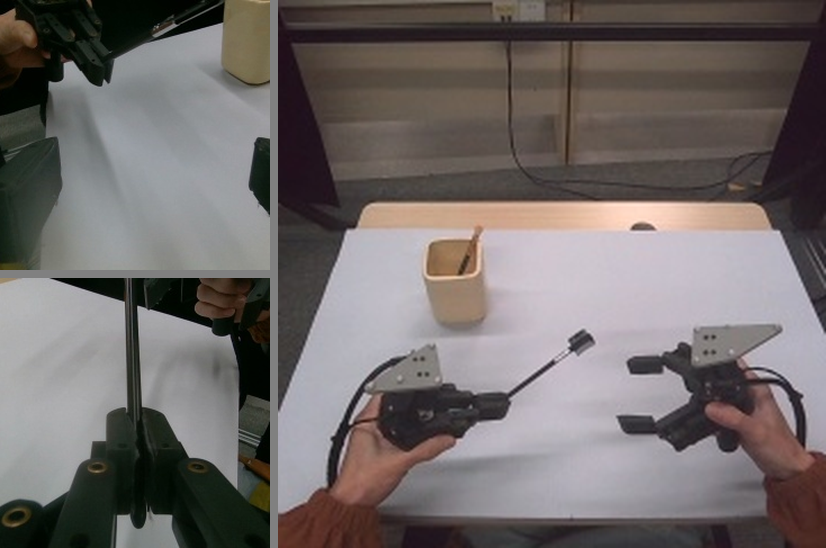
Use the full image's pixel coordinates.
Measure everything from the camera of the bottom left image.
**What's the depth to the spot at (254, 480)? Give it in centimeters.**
33cm, roughly.

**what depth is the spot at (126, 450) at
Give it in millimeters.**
Approximately 80mm.

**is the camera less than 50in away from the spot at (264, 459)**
yes

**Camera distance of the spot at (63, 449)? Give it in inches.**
Its depth is about 8in.

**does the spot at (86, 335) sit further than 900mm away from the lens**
no

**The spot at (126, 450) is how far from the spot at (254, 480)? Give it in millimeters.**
Roughly 307mm.

